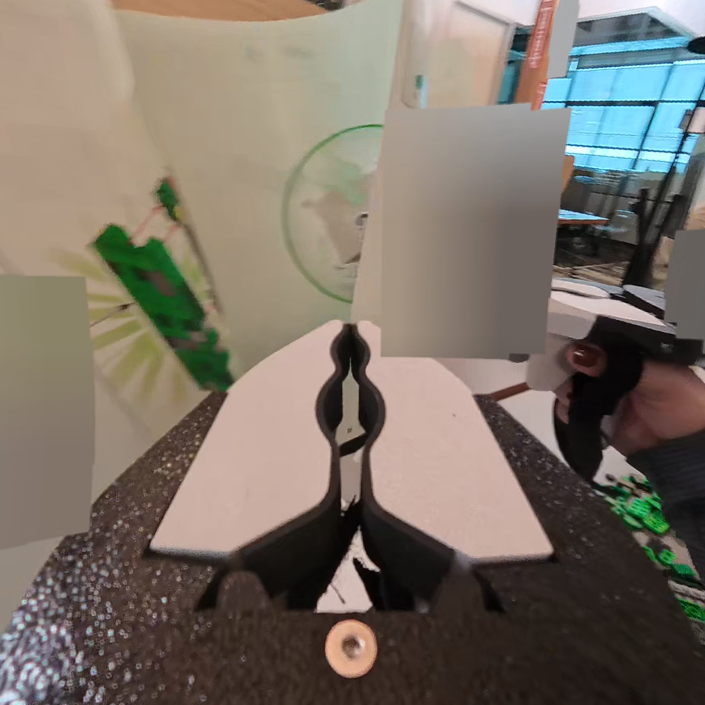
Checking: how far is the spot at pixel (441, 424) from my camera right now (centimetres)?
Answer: 8.8 cm.
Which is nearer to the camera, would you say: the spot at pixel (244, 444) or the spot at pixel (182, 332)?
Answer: The spot at pixel (244, 444).
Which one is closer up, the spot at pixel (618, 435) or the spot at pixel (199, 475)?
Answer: The spot at pixel (199, 475).
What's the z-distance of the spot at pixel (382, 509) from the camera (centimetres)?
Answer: 7.0 cm.
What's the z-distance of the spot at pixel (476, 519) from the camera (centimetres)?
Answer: 6.9 cm.
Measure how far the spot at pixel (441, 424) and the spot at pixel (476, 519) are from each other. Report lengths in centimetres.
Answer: 2.3 cm.
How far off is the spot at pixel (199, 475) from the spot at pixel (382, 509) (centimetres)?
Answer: 3.3 cm.
